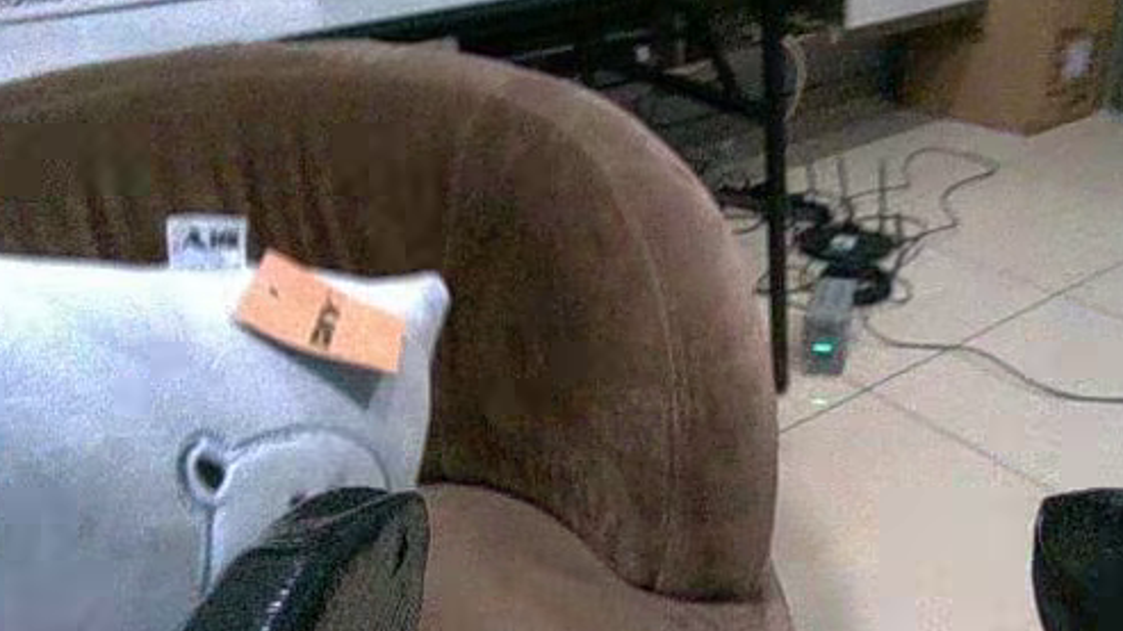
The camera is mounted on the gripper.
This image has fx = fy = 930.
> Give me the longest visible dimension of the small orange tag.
60 millimetres.
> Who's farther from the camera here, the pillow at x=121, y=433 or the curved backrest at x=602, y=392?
The curved backrest.
